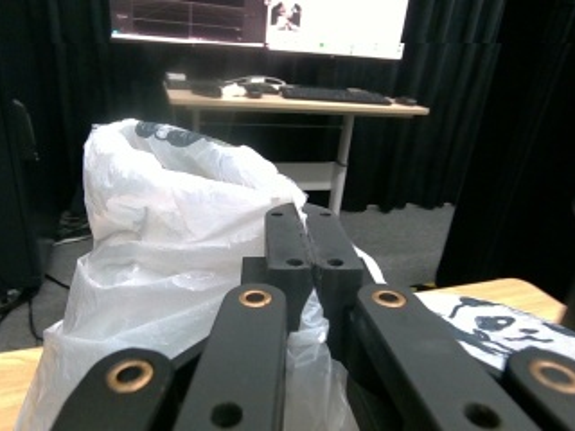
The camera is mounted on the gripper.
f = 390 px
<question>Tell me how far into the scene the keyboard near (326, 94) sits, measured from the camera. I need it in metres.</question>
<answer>The keyboard near (326, 94) lies at roughly 1.57 m from the camera.</answer>
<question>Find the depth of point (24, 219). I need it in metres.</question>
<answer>From the viewpoint of this photo, point (24, 219) is 1.23 m away.</answer>
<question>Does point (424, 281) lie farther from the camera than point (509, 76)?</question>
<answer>Yes.</answer>
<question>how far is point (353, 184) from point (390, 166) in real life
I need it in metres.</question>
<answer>A straight line from point (390, 166) to point (353, 184) would be 0.26 m long.</answer>
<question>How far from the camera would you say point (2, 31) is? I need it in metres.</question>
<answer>The depth of point (2, 31) is 1.06 m.</answer>
